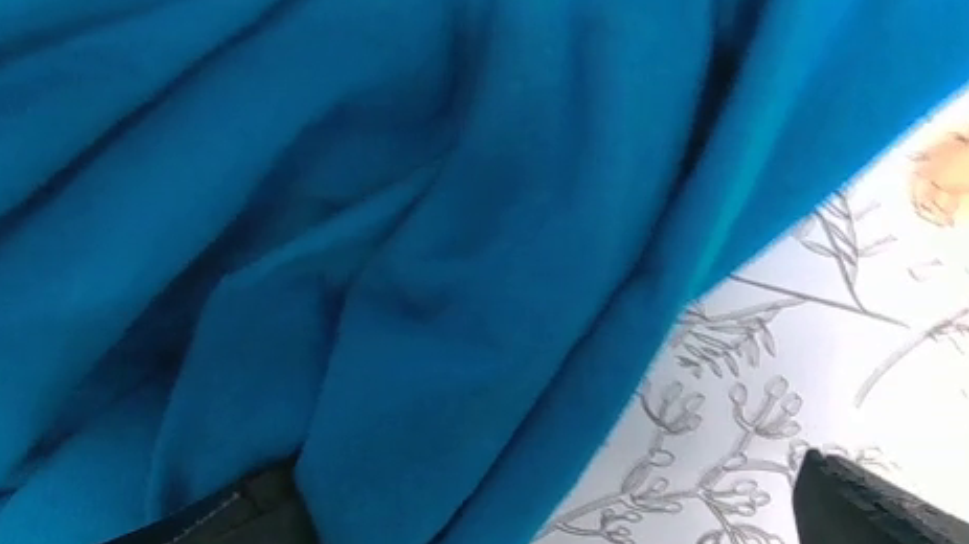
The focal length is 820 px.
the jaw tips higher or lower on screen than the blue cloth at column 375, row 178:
lower
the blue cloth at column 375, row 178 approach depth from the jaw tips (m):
0.05
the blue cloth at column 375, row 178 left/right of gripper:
left
